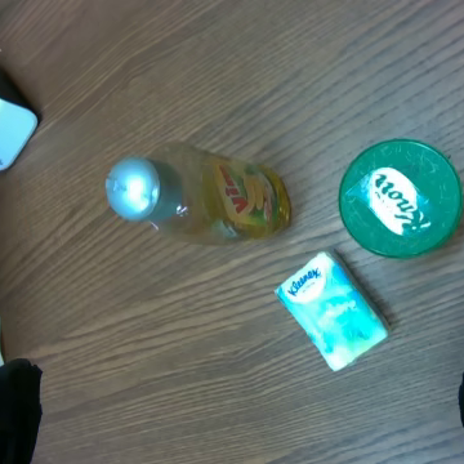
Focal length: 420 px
I need to know which of the packet at pixel (334, 313) and the bottle at pixel (210, 199) is closer to the gripper fingertips.
=> Looks like the bottle.
